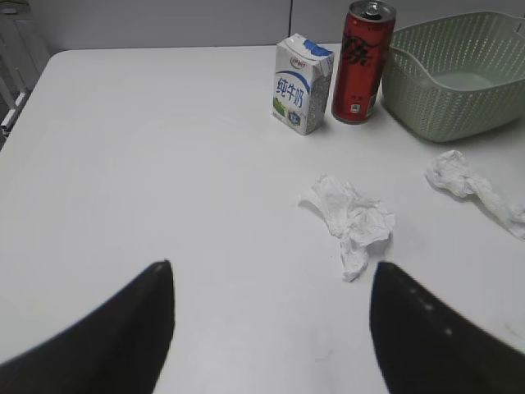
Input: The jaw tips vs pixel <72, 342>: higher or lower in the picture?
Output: higher
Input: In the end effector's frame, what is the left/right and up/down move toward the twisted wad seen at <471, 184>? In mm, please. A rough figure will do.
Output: 226 right; 84 down
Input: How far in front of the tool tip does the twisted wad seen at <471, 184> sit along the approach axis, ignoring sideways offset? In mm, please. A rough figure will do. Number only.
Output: 325
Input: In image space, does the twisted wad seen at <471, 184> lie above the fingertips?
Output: yes
